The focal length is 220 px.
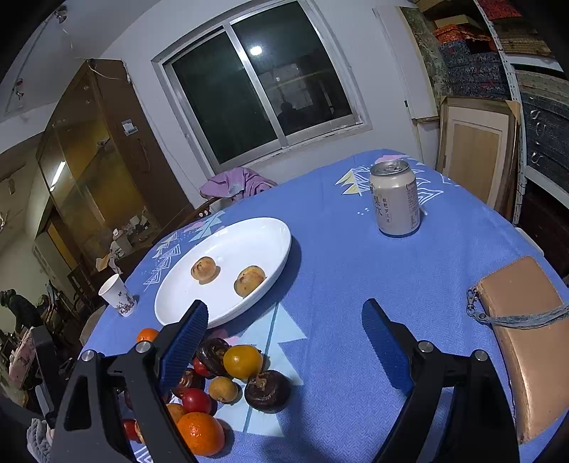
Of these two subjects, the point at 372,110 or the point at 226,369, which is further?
the point at 372,110

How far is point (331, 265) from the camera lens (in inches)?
11.08

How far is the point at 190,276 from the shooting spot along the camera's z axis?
390mm

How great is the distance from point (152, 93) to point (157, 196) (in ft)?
2.584

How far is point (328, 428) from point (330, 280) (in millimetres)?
171

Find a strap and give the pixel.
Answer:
(524, 321)

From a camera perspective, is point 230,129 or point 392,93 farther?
point 230,129

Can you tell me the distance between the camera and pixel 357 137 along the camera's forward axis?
1.222 m

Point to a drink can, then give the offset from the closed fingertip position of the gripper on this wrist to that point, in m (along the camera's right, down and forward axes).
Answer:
(395, 198), offset (0.130, -0.090, 0.107)

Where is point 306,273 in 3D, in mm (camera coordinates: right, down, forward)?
(28, 41, 289)

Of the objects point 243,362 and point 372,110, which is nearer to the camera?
point 243,362

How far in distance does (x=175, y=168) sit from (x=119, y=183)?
1.468 ft

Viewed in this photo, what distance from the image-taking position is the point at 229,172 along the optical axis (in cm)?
117.0

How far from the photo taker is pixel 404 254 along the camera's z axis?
24.1cm

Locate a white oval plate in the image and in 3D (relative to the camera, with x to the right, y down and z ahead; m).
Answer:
(178,296), at (-0.191, 0.095, 0.347)

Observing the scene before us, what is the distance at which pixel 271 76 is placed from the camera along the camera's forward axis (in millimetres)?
1138

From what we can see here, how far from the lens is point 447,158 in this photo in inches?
39.91

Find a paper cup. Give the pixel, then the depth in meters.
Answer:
(118,295), 0.367 meters

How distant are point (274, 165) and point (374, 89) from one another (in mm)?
850

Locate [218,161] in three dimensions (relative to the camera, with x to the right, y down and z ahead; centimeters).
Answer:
(-51.1, -61.8, 153.3)

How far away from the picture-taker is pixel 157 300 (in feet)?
1.037
